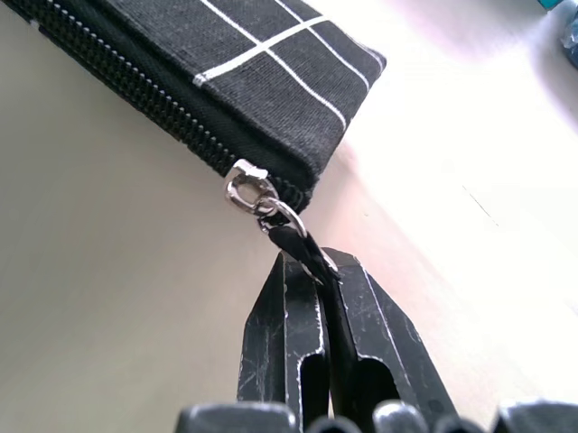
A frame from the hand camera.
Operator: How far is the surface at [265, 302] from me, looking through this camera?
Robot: Approx. 72 mm.
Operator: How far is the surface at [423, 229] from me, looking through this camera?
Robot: Approx. 171 mm.
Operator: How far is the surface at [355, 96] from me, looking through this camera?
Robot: Approx. 124 mm.
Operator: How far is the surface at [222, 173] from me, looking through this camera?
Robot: Approx. 87 mm.
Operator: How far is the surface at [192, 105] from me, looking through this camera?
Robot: Approx. 85 mm.
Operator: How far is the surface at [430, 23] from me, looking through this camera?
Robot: Approx. 221 mm.
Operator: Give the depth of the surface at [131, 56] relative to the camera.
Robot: Approx. 84 mm.
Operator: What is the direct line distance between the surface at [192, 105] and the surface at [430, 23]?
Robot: Approx. 200 mm.
